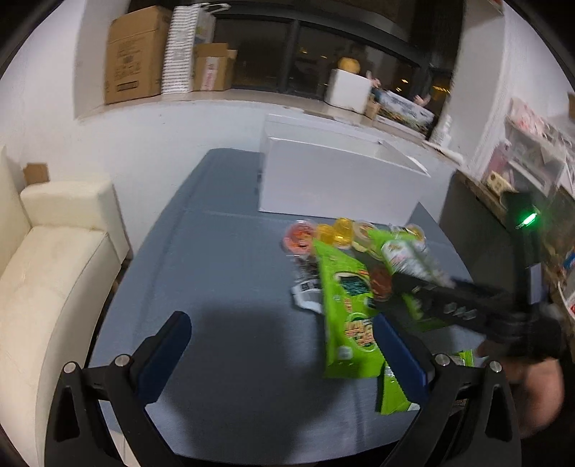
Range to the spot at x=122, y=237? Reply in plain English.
From the lens, the spot at x=122, y=237 is about 711mm away.
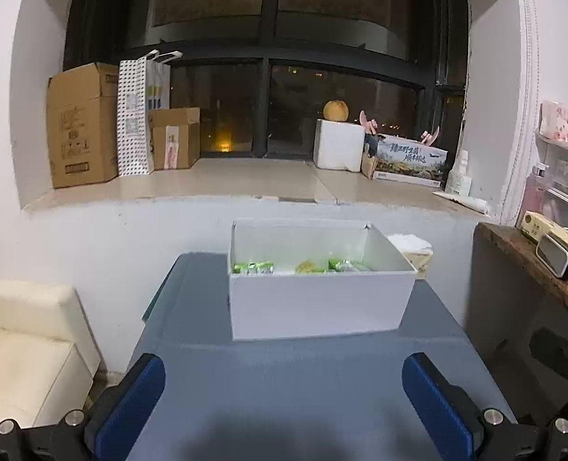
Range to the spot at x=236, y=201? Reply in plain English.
From the lens, the spot at x=236, y=201 is about 662mm away.
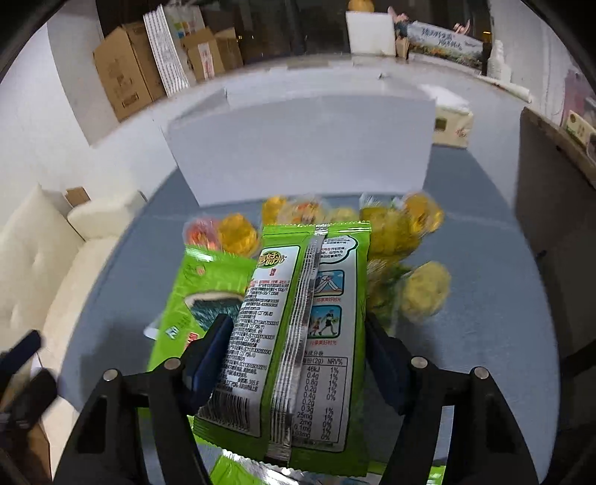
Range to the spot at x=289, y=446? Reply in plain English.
From the lens, the spot at x=289, y=446 is about 61mm away.
